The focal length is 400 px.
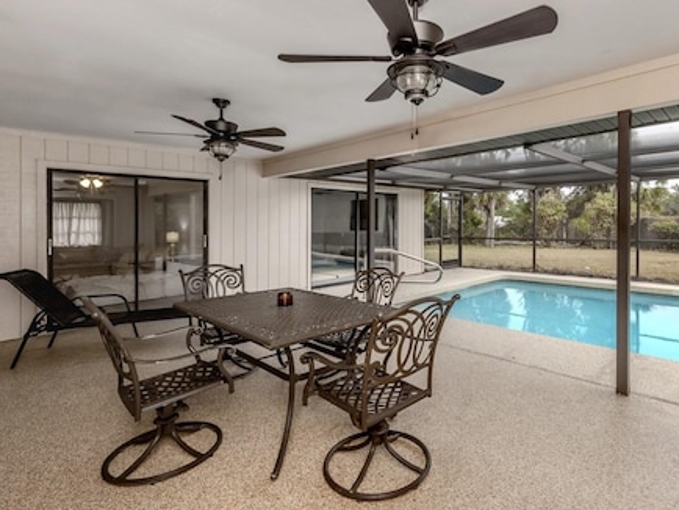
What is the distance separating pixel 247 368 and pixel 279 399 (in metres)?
0.67

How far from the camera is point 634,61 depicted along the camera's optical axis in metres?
2.47

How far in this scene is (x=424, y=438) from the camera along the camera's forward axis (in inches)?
95.4

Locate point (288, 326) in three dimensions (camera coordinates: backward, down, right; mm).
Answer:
(-2558, 428, -280)

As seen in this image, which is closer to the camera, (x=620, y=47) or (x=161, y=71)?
(x=620, y=47)

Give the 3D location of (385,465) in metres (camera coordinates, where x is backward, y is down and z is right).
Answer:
(-2.20, 1.13, 0.27)

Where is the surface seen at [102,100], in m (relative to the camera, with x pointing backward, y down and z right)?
(-3.87, -1.37, -2.03)

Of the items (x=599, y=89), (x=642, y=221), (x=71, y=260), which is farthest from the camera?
(x=642, y=221)

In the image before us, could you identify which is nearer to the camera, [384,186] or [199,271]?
[199,271]

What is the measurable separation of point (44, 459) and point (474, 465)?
2.35 metres

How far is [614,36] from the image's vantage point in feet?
7.05

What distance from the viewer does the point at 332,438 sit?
2.51m

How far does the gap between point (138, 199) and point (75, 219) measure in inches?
28.3

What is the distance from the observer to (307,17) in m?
2.17

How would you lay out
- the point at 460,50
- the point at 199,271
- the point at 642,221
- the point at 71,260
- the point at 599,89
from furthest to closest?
the point at 642,221 → the point at 71,260 → the point at 199,271 → the point at 599,89 → the point at 460,50

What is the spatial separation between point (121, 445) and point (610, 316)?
6.61 m

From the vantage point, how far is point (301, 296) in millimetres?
3565

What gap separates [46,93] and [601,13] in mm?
4162

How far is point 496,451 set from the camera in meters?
2.24

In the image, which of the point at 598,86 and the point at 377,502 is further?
the point at 598,86

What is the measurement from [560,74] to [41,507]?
12.9 ft

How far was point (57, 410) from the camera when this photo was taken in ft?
10.4

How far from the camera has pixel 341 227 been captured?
28.0ft
